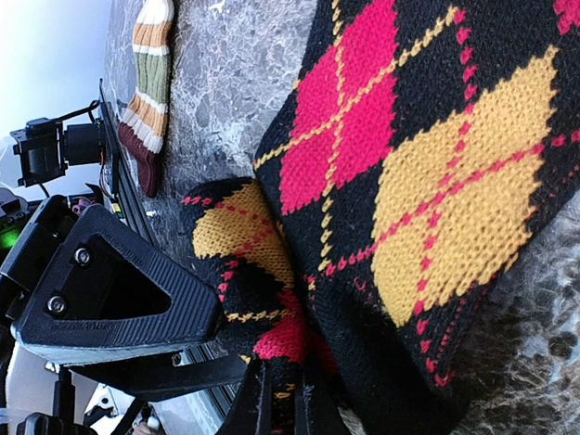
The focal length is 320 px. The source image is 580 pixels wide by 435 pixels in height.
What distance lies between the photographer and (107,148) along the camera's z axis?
0.388 metres

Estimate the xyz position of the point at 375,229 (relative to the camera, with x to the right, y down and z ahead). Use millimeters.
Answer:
(17, 2, 63)

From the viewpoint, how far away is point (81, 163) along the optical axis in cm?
39.4

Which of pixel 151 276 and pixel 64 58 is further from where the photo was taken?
pixel 64 58

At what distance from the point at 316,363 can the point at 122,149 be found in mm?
347

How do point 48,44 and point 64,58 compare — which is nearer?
point 48,44

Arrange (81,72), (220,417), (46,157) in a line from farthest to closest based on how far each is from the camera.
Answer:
1. (81,72)
2. (46,157)
3. (220,417)

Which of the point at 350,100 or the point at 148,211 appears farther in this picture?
the point at 148,211

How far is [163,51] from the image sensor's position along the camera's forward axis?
0.163 meters

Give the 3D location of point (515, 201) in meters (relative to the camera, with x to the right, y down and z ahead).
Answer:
(0.034, -0.002, 0.039)

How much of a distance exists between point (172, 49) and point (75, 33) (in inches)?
19.53

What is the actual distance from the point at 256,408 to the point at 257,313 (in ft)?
0.083

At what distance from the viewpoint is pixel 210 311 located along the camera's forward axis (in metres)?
0.084

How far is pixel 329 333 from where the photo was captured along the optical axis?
0.243 feet

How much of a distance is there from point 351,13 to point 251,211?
62mm

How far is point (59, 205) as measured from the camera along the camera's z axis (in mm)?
117

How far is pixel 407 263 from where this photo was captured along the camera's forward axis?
0.055 m

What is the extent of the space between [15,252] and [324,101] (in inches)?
5.17

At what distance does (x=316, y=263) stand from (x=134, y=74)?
0.919ft

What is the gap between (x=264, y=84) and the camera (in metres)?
0.100

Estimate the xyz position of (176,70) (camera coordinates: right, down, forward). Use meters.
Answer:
(-0.066, -0.086, 0.164)

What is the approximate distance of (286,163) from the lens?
0.086 m

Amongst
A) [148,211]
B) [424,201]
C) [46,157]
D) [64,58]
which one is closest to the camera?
[424,201]
